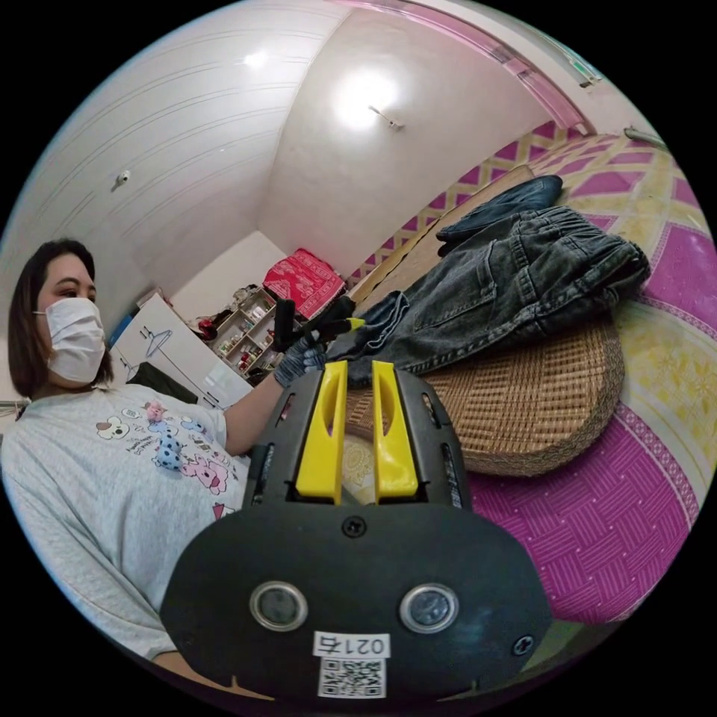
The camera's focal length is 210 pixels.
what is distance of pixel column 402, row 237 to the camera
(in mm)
1896
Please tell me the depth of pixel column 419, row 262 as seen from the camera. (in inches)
28.7
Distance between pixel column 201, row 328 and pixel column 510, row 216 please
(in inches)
119.5
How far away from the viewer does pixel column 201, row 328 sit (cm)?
223.5
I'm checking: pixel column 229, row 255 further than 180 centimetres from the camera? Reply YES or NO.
YES
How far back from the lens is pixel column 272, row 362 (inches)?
110.8
